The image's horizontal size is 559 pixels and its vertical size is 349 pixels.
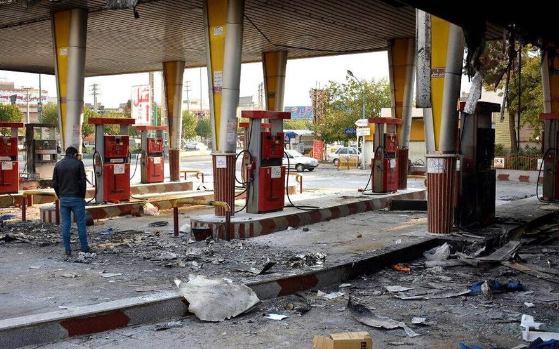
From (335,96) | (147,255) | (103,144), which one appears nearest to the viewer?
(147,255)

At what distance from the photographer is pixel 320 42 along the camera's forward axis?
24.2m

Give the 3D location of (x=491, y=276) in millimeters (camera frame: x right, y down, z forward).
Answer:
(3304, 1590, 9516)

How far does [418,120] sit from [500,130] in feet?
33.3

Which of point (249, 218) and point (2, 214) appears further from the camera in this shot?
point (2, 214)

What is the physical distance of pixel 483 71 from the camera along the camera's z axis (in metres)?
10.4

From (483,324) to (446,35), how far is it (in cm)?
651

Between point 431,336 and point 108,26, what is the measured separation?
1705 cm

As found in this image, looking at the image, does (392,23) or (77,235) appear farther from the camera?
(392,23)

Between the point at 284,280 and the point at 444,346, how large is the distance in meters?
2.60

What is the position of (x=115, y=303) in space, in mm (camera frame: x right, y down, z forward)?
(-1889, 1487, 7020)

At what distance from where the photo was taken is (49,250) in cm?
1148

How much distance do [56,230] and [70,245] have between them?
3.23 meters

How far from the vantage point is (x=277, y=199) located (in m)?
14.2

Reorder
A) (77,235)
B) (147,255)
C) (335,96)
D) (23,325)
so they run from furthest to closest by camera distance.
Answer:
(335,96)
(77,235)
(147,255)
(23,325)

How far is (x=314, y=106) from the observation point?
220 ft

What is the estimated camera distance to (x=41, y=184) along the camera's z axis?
21.4 meters

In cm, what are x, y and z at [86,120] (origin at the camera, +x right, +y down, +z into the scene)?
(-2122, -596, 6694)

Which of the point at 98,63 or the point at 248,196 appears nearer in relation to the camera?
the point at 248,196

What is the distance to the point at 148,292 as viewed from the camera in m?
7.95

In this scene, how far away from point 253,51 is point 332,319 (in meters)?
19.6

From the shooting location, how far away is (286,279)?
830 cm

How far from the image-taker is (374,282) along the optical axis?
9.19 m
